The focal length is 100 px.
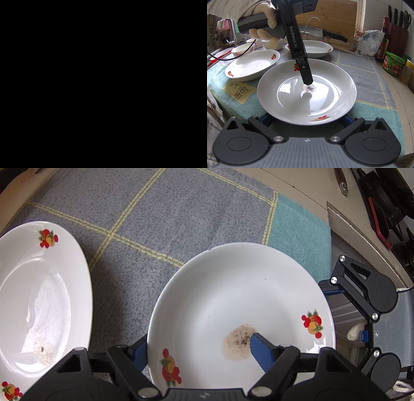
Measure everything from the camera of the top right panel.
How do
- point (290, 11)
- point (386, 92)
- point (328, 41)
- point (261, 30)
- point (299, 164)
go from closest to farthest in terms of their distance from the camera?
1. point (299, 164)
2. point (290, 11)
3. point (261, 30)
4. point (386, 92)
5. point (328, 41)

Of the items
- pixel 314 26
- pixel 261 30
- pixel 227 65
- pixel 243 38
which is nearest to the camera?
pixel 261 30

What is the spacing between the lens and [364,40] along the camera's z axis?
0.357m

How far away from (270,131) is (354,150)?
6.0cm

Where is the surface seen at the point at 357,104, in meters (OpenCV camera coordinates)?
(0.098, 0.031, 0.170)

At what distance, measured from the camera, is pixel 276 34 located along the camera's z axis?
0.157 meters

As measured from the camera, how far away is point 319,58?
324 millimetres

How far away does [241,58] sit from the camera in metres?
0.275

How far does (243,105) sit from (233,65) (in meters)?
0.179

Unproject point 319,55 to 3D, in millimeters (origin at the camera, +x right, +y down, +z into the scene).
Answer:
(37, -104, 290)

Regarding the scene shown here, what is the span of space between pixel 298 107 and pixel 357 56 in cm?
37.2

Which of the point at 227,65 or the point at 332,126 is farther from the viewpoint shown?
the point at 227,65

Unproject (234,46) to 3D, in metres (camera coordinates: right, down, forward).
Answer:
(-0.634, -0.370, 0.594)

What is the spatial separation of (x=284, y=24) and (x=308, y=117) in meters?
0.141

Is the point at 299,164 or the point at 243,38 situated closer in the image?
the point at 299,164

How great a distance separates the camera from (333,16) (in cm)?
36.7

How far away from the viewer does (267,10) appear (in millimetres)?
123

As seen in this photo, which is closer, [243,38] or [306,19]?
[306,19]

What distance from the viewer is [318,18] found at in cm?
39.1

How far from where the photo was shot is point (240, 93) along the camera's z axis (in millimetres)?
184

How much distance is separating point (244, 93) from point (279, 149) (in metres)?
0.187

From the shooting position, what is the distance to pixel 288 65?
0.199 m

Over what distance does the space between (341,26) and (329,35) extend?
0.083m
